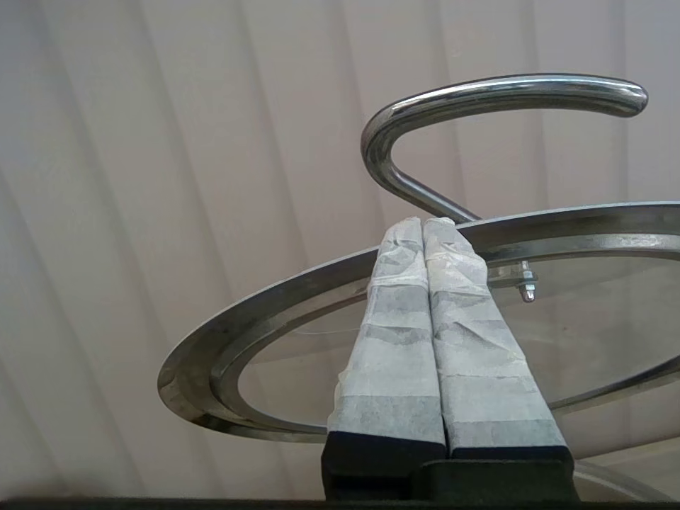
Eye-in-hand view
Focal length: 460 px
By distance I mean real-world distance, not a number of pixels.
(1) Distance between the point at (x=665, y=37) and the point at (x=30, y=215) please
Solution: around 51.9 centimetres
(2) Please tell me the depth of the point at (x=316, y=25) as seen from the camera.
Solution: around 33.9 centimetres
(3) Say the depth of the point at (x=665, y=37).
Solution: around 33.3 centimetres
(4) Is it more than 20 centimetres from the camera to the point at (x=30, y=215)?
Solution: yep
